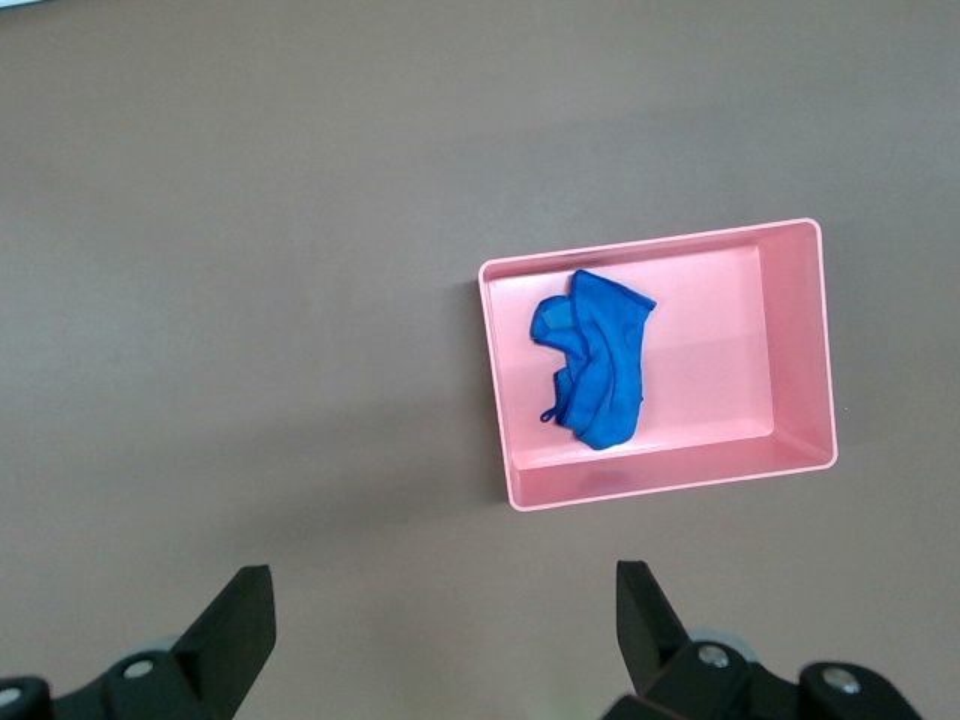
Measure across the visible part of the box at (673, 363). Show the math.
Real size ≈ 33.2 cm
Edge pixels: (494, 387), (827, 343)
Size in the image = √((827 − 494)² + (387 − 343)²) = 336 px
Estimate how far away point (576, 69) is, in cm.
61.1
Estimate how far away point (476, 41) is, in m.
0.607
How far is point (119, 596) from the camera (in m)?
0.675
